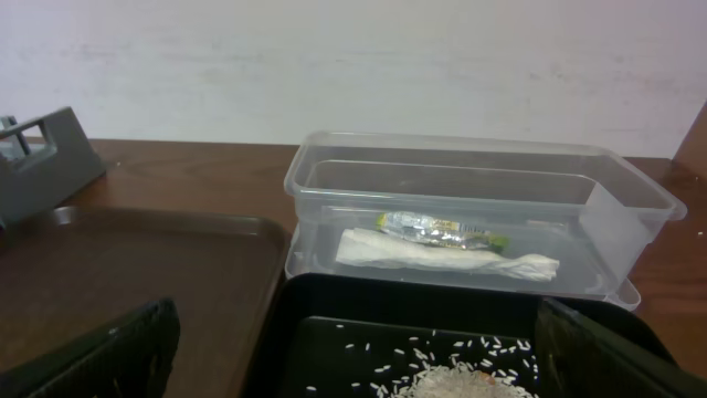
Query: how far is the black tray at (387,311) away from the gripper tips
Use cm.
Result: I estimate 20.9 cm.
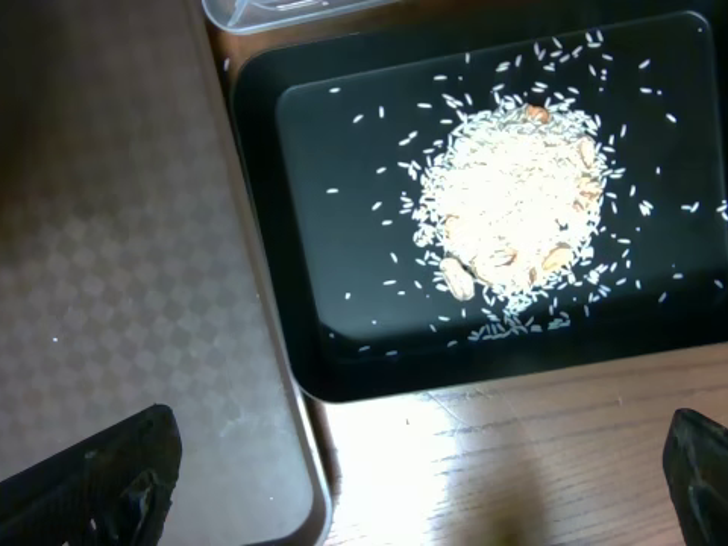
Query: how far is the black tray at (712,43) away from the gripper tips
Use cm.
Result: I estimate 28.7 cm.
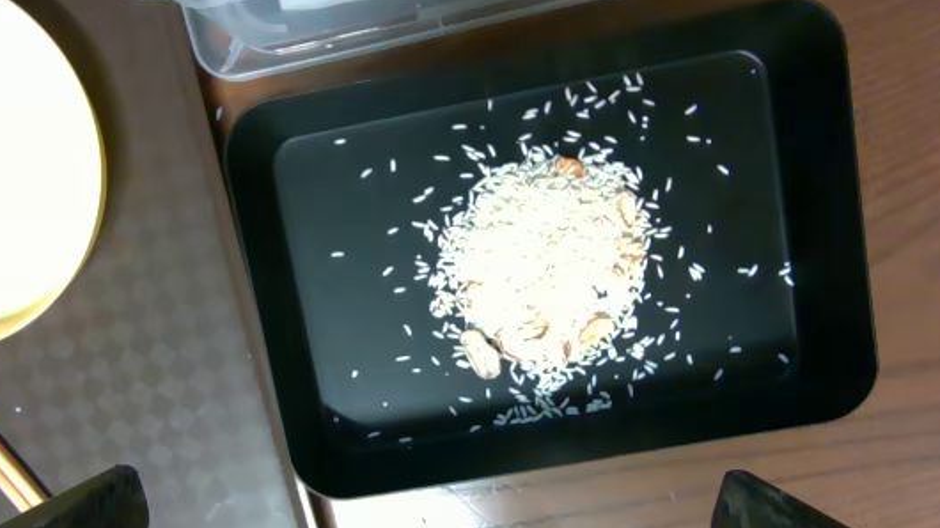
Query: how far is the black tray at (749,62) away from the gripper tips
Use cm.
Result: I estimate 28.7 cm.
